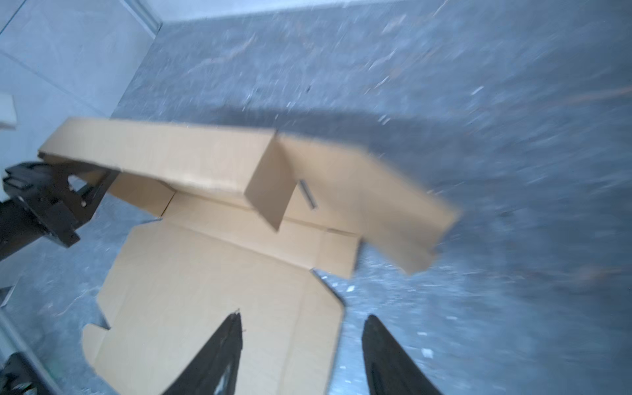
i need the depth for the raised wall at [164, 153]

Maybe 164 millimetres.

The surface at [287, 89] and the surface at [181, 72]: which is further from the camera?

I think the surface at [181, 72].

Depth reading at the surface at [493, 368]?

Somewhere near 192 millimetres.

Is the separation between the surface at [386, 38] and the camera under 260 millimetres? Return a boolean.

False

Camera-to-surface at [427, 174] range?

About 258 millimetres.

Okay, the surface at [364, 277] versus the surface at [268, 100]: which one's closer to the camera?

It's the surface at [364, 277].

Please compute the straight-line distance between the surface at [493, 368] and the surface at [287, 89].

Straight line: 404 millimetres.

